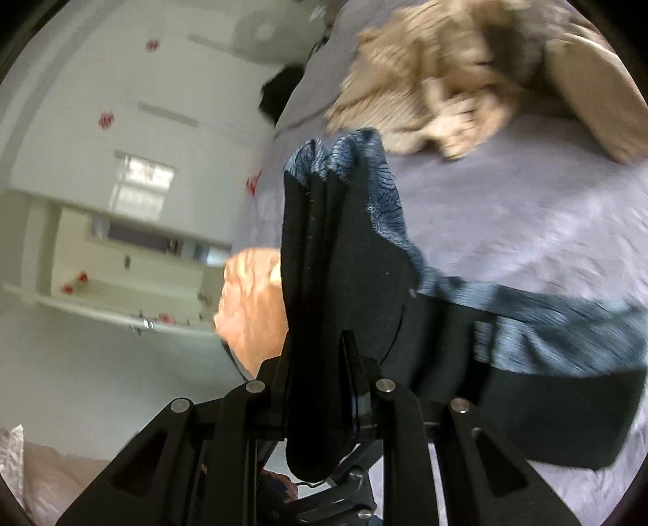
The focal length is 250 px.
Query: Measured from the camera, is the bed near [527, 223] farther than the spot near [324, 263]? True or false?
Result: true
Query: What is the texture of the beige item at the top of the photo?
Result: It has a chunky, knitted-looking texture.
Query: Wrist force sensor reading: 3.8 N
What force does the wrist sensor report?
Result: The wrist sensor reports a force of 3.8 N.
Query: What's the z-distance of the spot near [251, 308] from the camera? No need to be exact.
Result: about 27 inches
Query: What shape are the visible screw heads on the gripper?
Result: The screw heads are round.
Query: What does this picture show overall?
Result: A black gripper is holding a dark piece of fabric with blue patterned parts over a greyish-purple covered surface, with a beige knitted item and a room in the background.
